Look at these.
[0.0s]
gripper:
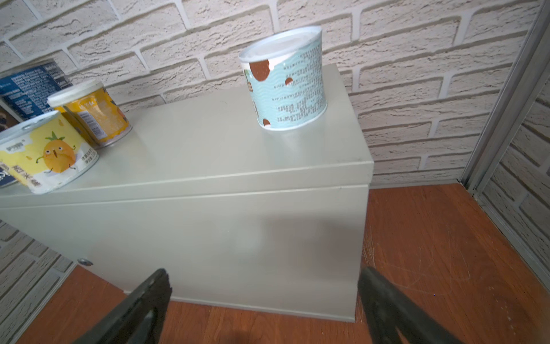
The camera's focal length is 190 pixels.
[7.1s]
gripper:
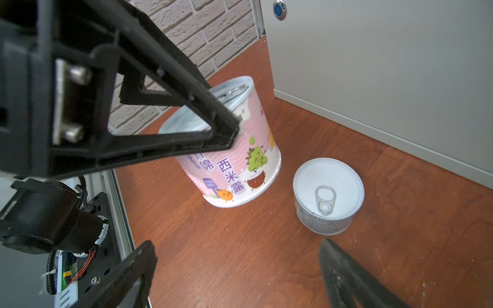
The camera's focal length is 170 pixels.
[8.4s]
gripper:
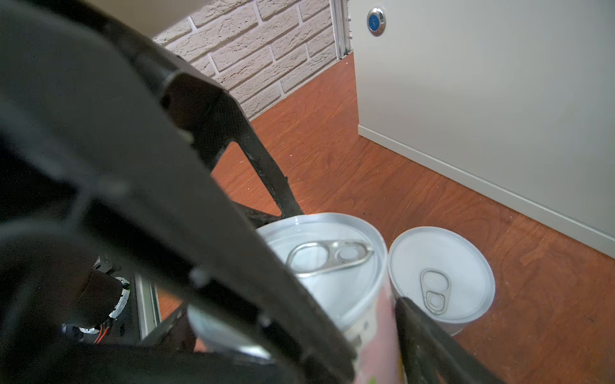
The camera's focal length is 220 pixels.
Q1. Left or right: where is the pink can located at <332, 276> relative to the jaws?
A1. Right

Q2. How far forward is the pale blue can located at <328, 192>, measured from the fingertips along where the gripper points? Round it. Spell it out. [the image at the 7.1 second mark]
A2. Ten centimetres

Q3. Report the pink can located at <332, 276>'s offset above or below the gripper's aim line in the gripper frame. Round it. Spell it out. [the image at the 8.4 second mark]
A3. Three centimetres up

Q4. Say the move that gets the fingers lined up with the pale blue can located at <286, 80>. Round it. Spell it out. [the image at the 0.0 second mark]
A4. Two centimetres to the right; eight centimetres up

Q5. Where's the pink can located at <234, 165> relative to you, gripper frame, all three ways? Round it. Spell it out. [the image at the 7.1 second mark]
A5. Zero centimetres to the right; three centimetres up; three centimetres forward

